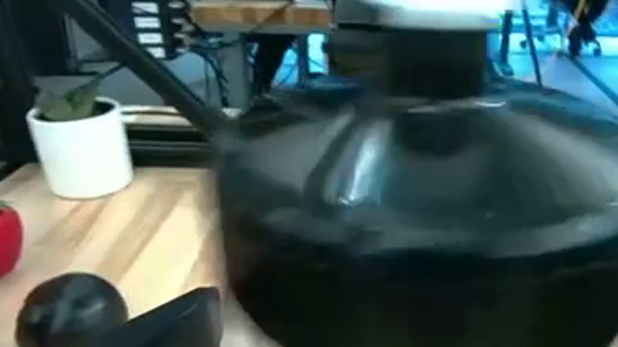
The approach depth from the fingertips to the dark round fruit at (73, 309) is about 0.16 m.
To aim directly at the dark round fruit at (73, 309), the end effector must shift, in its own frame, down.
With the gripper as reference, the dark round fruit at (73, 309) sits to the left.
